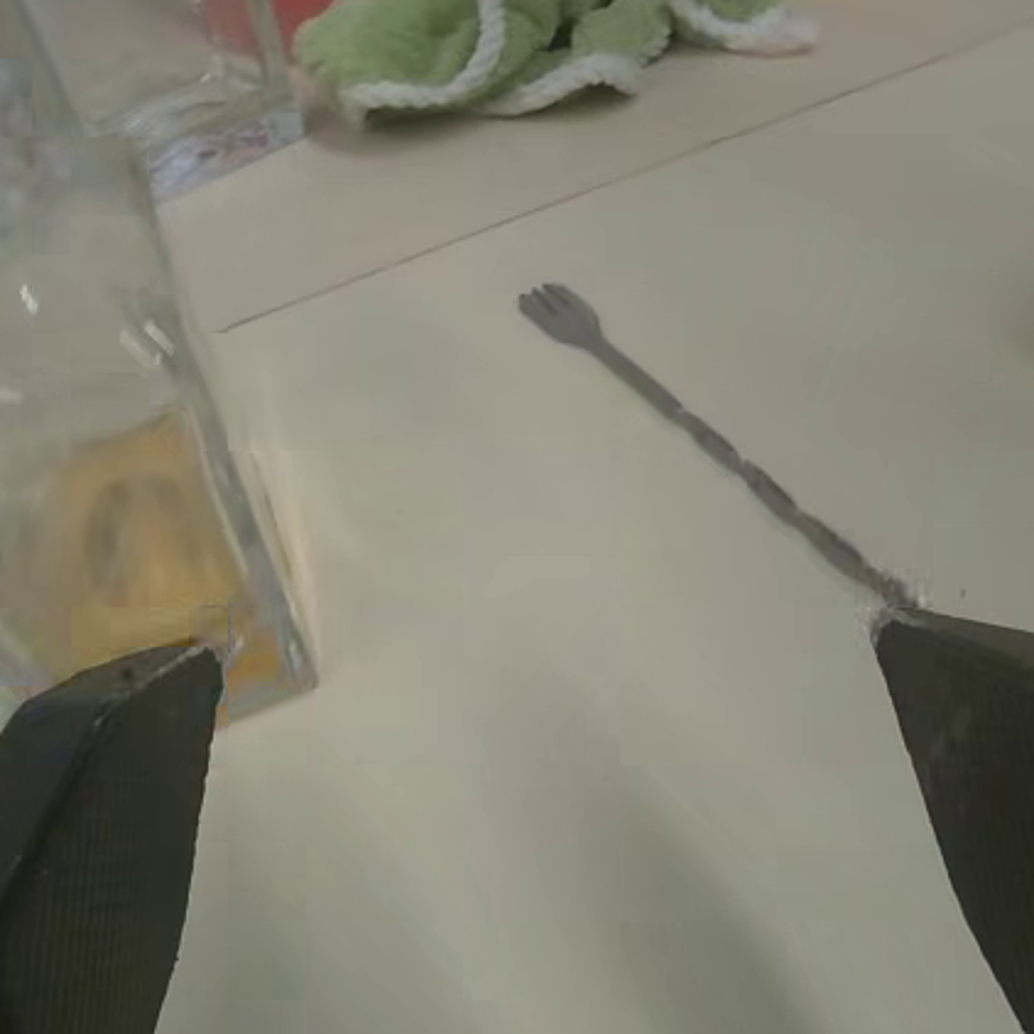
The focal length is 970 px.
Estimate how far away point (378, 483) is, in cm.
23.2
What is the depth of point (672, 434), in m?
0.229
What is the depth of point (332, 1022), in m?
0.144
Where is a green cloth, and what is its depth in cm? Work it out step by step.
Location: (498, 47)
Edges: (297, 50), (800, 50)
Span in the image = 800 − 297 = 503 px
Actual span ≈ 19.4 cm
Distance from the camera = focal length × actual span / span in the image = 970 × 19.4 / 503 = 37.4 cm
